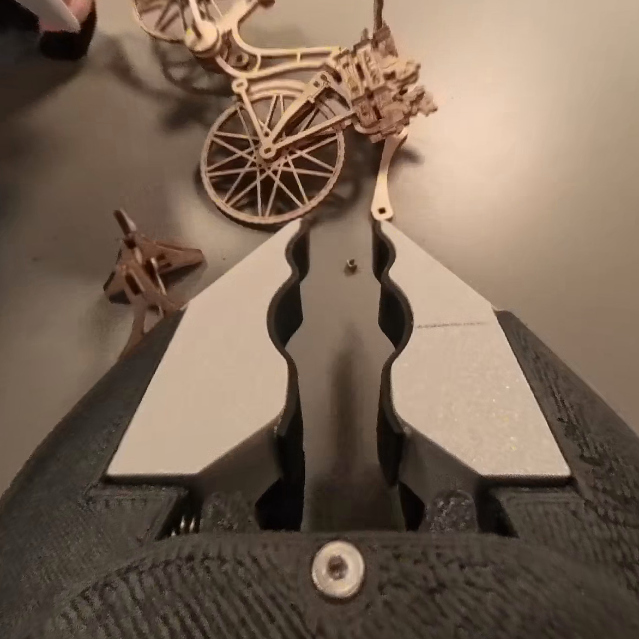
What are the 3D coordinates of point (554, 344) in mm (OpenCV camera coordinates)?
(89, 9, 163)

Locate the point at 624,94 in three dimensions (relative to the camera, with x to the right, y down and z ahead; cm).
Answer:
(15.9, -11.7, 20.6)

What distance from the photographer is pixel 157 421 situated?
0.076 meters

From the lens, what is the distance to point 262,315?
9.5 centimetres

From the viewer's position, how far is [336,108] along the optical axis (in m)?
0.187

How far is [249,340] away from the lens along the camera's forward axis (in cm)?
9.0

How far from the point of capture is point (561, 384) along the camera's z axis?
0.077m

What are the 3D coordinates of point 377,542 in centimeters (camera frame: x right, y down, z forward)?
(0.7, 2.6, 5.6)

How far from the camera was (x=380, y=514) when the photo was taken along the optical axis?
14.8 cm

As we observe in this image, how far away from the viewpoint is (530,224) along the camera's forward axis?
7.15 inches

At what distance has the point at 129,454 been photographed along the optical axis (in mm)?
72

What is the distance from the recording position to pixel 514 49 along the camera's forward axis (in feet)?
0.730

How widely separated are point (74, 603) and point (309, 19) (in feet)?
0.924
